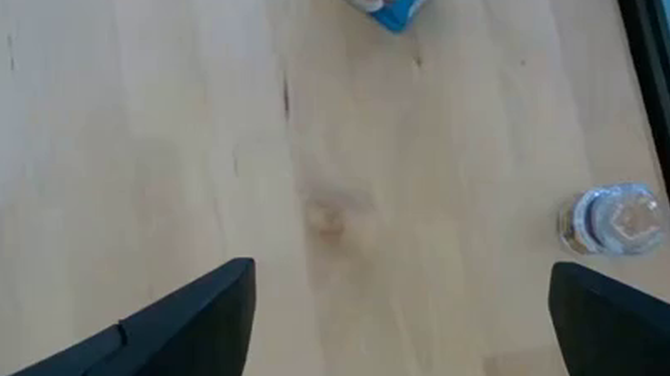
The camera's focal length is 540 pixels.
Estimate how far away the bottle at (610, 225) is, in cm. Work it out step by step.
True span ≈ 3.8 cm
Edge pixels: (610, 186), (610, 254)
Span in the image = 254 - 186 = 68 px
Depth = focal length * true span / span in the image = 540 * 3.8 / 68 = 30.2 cm
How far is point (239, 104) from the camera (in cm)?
33.7
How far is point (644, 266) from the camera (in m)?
0.34
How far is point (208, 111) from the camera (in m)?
0.34
